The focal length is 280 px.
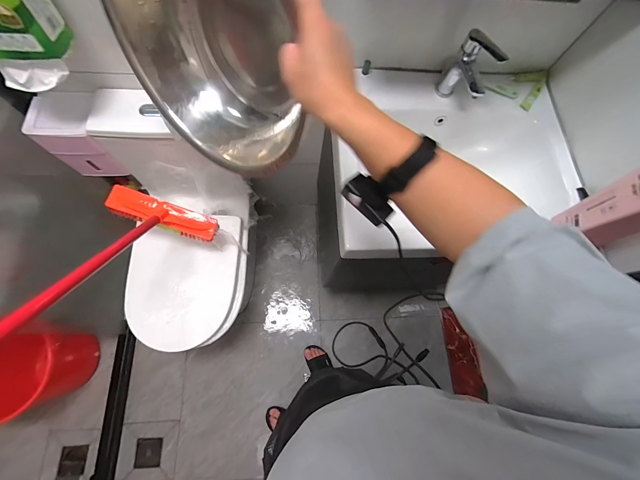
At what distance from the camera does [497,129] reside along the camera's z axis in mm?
820

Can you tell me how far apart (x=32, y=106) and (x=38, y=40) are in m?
0.34

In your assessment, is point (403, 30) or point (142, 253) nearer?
point (403, 30)

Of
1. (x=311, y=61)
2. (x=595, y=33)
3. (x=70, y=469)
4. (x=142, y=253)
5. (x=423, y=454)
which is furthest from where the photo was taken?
(x=70, y=469)

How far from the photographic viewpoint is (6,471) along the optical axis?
1.02 metres

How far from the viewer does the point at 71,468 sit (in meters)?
1.13

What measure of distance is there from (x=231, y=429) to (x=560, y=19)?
1747 mm

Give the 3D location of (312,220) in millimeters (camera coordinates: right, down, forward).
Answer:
(-42, -105, 1528)

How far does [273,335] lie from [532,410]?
4.051 feet

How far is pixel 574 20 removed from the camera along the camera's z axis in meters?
0.66

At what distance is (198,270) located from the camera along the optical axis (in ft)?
3.19

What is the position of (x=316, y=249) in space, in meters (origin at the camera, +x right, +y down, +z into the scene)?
(-0.017, 0.050, 1.478)

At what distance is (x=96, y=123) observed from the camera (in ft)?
2.42

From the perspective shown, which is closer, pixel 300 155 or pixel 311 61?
pixel 311 61

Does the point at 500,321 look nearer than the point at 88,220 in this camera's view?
Yes

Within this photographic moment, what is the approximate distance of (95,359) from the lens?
4.283ft

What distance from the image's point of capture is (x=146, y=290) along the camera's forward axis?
3.054ft

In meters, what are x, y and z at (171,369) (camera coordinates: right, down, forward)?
(-0.652, 0.568, 1.230)

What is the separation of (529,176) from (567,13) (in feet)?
1.22

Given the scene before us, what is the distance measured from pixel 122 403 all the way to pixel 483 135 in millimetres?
1711

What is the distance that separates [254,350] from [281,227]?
0.62 m

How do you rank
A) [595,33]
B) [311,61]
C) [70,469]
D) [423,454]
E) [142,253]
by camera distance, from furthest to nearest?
[70,469], [142,253], [595,33], [311,61], [423,454]

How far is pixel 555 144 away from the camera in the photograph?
0.72 m
